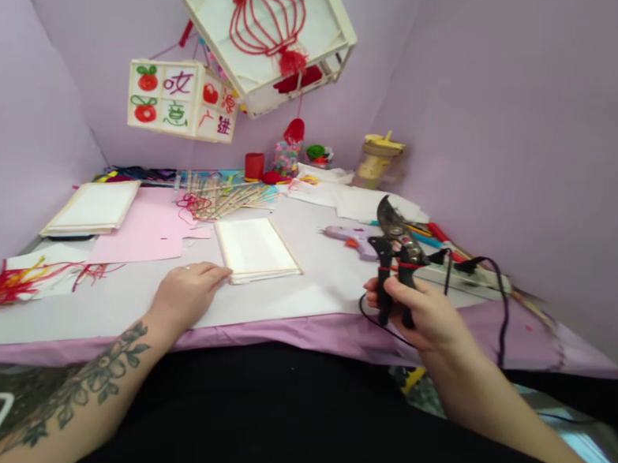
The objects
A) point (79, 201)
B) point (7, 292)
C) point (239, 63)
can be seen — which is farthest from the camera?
point (79, 201)

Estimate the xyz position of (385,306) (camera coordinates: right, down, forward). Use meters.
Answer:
(0.090, 0.123, 0.345)

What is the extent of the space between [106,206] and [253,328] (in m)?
0.42

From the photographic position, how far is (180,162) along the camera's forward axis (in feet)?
2.18

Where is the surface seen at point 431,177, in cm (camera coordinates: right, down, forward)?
(26.1, -16.0, 61.9)

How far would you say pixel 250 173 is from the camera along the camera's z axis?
2.210ft

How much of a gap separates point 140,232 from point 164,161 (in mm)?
373

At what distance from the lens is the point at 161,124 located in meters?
0.41

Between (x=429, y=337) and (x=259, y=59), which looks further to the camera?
(x=259, y=59)

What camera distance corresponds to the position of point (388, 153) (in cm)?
61.7

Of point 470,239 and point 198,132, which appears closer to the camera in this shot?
point 198,132

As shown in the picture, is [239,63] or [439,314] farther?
[239,63]

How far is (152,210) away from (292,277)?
0.36m

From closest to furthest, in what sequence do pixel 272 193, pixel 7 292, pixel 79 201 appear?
pixel 7 292 → pixel 79 201 → pixel 272 193

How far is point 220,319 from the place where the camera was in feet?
1.06

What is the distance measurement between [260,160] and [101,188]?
0.40 m

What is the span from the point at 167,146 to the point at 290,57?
46.4 centimetres

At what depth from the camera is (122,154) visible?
0.60 metres

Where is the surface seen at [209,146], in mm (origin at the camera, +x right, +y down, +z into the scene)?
(-288, -331, 664)

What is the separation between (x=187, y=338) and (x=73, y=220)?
1.188 ft

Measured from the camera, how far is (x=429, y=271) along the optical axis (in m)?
0.46

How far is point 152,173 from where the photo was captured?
61.1cm

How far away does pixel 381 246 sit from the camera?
0.35 m
